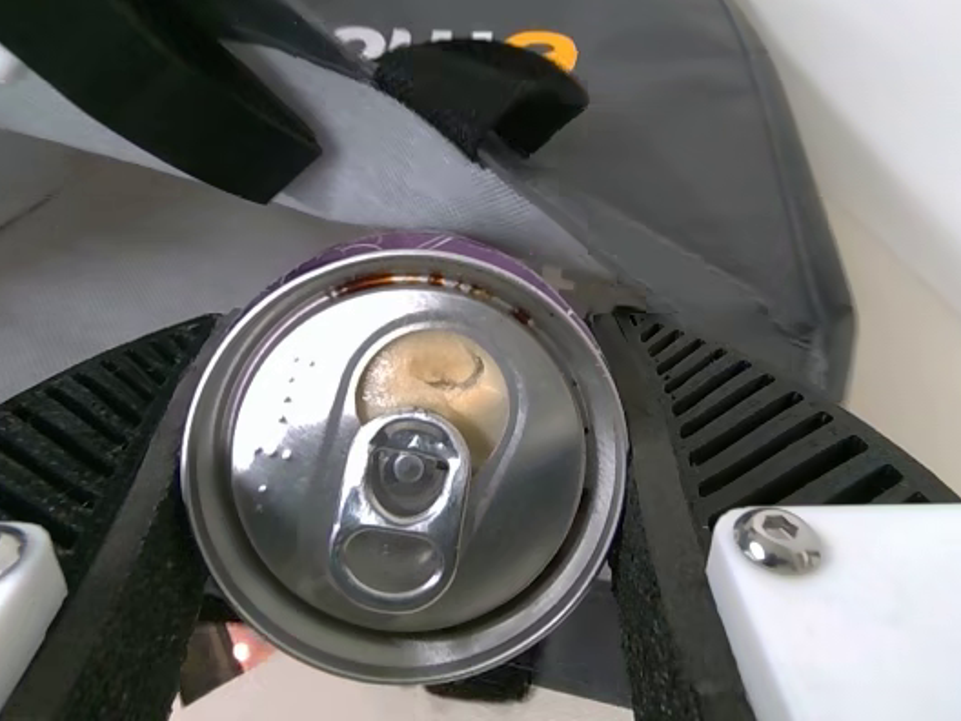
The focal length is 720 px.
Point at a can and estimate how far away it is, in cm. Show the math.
Position in the image: (404, 457)
Edge pixels: (214, 573), (598, 349)
Apparent span = √((598 − 214)² + (573 − 349)²) = 445 px
Real span ≈ 5.5 cm
Distance from the camera = focal length × real span / apparent span = 720 × 5.5 / 445 = 8.9 cm
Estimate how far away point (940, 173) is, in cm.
36.0
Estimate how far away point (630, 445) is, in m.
0.087
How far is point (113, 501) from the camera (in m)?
0.078
